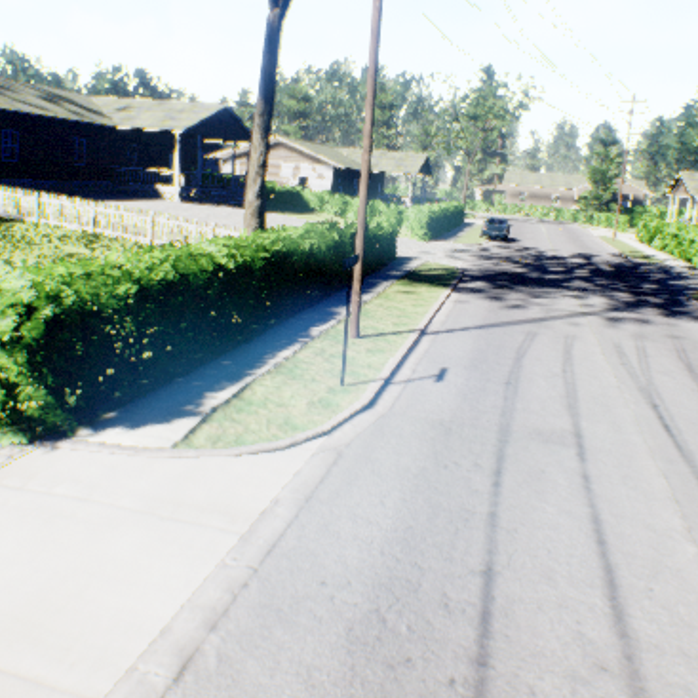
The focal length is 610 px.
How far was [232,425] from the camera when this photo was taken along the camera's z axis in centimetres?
899

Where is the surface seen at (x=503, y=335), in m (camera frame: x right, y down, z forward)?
(4.02, -0.40, 15.52)

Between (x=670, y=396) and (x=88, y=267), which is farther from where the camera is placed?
(x=670, y=396)

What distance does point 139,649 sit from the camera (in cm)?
506

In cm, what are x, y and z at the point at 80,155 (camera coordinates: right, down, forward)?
(-1689, -1247, 3867)

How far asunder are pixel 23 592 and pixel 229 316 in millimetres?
7500

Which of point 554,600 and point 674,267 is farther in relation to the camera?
point 674,267

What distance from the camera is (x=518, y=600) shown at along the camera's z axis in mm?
5787

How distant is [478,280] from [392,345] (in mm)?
11771

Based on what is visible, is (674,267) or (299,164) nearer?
(674,267)

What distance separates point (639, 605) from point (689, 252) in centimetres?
3713

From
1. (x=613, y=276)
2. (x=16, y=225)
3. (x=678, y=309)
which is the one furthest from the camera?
(x=613, y=276)

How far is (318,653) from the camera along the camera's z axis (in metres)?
5.09

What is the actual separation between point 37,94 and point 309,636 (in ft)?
129

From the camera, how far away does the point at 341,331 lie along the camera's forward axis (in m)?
14.5

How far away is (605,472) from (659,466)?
917 mm

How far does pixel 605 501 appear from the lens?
7595mm

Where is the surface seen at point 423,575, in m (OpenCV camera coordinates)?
(0.74, 2.13, 6.07)

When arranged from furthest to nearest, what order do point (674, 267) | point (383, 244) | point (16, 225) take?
point (674, 267)
point (383, 244)
point (16, 225)

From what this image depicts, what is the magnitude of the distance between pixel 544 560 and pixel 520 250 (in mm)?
33170

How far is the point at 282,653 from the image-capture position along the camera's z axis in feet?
16.6

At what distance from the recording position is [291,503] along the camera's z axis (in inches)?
283

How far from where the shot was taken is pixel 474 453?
342 inches
